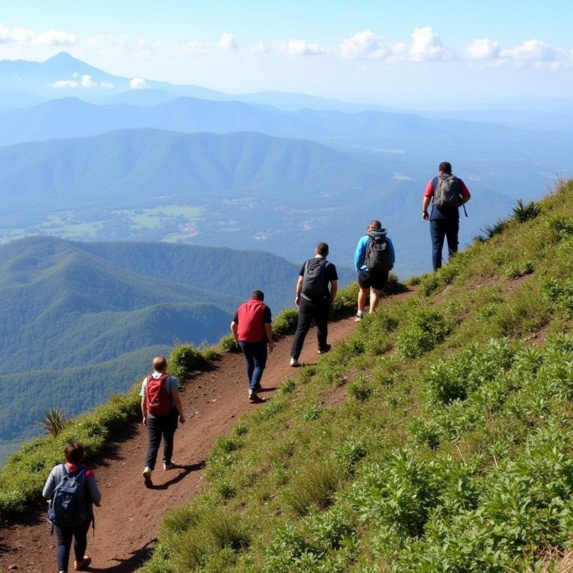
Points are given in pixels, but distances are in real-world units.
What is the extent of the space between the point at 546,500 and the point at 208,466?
20.8 ft

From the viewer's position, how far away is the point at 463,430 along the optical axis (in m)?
5.99

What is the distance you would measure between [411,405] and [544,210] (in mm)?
7990

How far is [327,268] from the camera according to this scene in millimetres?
11682

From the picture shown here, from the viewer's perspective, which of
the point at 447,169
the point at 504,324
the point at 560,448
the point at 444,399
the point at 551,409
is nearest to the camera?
the point at 560,448

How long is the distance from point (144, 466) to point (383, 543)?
23.8 feet

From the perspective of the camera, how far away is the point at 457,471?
4855mm

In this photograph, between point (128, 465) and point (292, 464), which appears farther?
point (128, 465)

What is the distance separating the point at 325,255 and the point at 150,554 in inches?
247

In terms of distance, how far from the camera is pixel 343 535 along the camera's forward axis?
5559 millimetres

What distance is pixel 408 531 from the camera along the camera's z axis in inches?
188

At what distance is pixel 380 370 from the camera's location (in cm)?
881

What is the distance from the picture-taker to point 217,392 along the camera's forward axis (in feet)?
45.2

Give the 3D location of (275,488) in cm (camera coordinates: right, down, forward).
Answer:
(-14, 259, 747)

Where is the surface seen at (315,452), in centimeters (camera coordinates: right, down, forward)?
(37, 215, 759)

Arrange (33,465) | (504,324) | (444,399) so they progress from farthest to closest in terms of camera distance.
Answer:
(33,465)
(504,324)
(444,399)

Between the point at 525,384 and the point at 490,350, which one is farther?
the point at 490,350

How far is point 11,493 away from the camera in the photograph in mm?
9694

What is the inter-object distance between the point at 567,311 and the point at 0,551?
28.4 feet

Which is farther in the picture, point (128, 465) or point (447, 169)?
point (447, 169)

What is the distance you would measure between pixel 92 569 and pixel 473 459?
557 cm

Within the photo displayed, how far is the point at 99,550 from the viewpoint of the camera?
843cm

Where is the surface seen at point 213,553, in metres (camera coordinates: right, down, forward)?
(-0.82, 3.04, 6.62)
